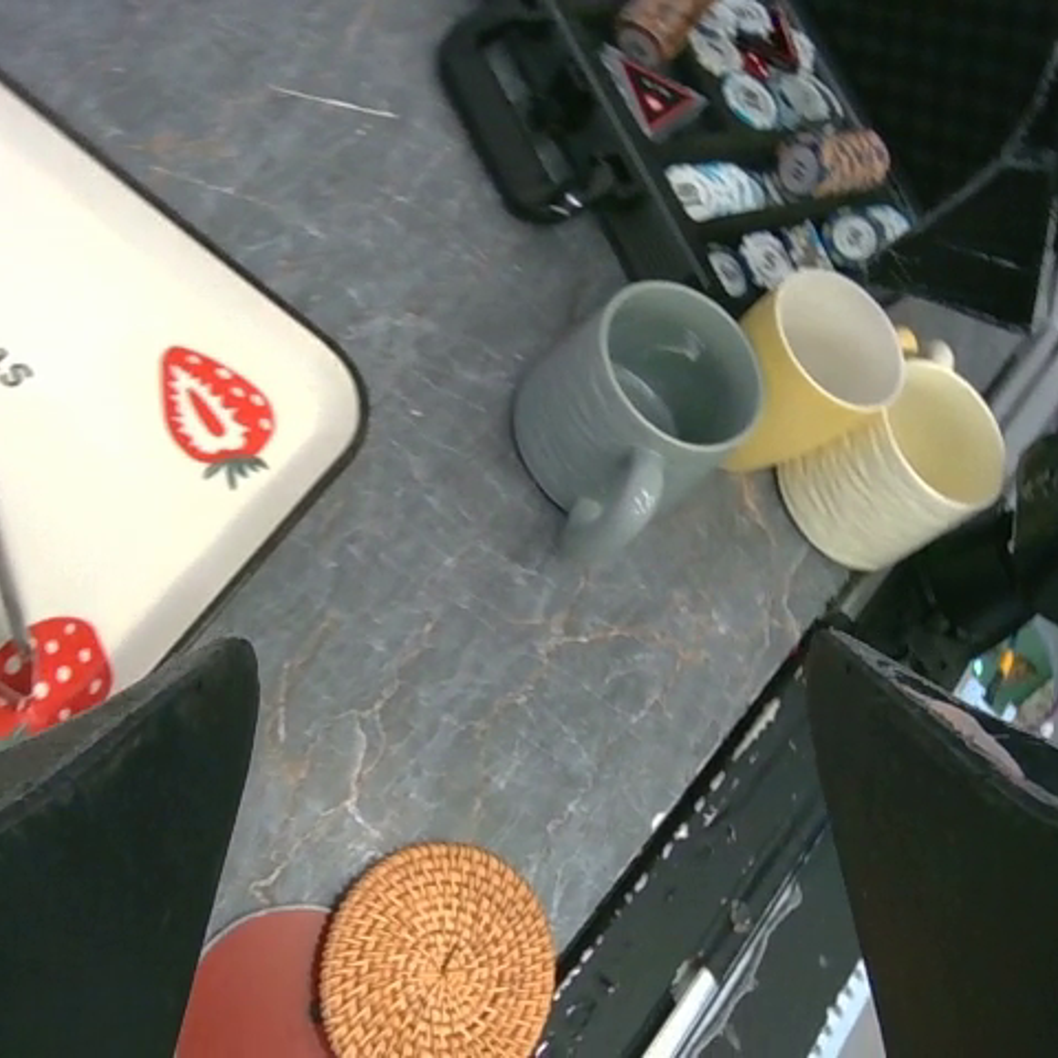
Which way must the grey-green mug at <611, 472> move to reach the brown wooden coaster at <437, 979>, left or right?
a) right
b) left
b
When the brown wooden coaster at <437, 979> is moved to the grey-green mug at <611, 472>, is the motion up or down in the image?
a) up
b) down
a
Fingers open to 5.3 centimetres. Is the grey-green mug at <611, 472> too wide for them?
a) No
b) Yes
b
